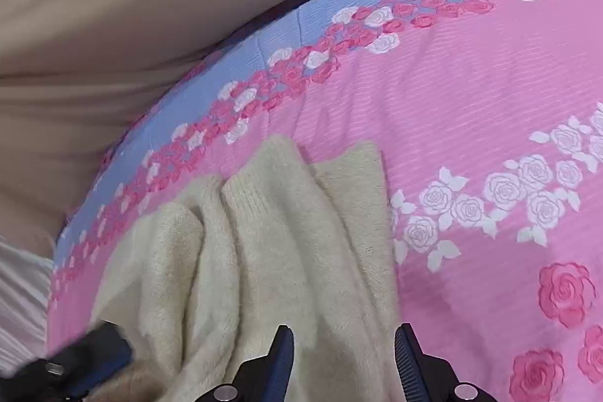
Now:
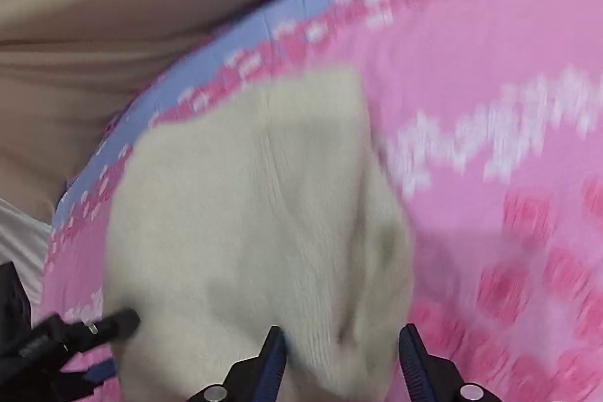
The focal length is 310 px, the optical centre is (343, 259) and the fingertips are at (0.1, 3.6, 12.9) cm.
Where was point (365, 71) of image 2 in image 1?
[374, 111]
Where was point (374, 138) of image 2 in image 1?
[391, 200]
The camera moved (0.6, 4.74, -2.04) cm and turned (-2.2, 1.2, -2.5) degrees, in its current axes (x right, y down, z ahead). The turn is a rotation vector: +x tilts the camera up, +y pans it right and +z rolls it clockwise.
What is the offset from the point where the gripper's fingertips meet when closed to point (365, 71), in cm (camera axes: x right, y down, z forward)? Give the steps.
In image 1: (374, 111)
Lens distortion: too large to triangulate
Estimated depth ≈ 26.3 cm
Right of the camera ≈ 2.2 cm
Down from the camera ≈ -18.5 cm
Offset = (right, down, depth) − fingertips = (2.2, -18.5, 26.3) − (0.1, 3.6, 12.9) = (2.1, -22.1, 13.4) cm
Between the fingers? no
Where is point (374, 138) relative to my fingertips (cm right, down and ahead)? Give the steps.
In image 1: (391, 200)
Lens distortion: too large to triangulate
Estimated depth ≈ 23.3 cm
Right of the camera ≈ 2.5 cm
Down from the camera ≈ -9.7 cm
Offset = (right, down, depth) − fingertips = (2.5, -9.7, 23.3) − (0.1, 3.6, 12.9) = (2.4, -13.3, 10.4) cm
Between the fingers? no
